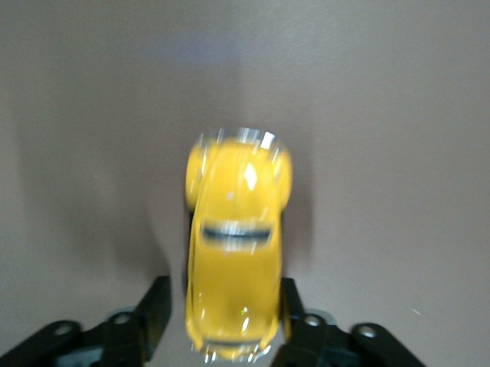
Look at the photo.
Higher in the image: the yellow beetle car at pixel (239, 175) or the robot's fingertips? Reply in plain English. The yellow beetle car at pixel (239, 175) is higher in the image.
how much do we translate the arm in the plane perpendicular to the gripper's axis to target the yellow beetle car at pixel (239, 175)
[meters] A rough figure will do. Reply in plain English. 0.01 m to the right and 0.07 m up, then it's aligned.
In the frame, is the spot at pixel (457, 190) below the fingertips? No.
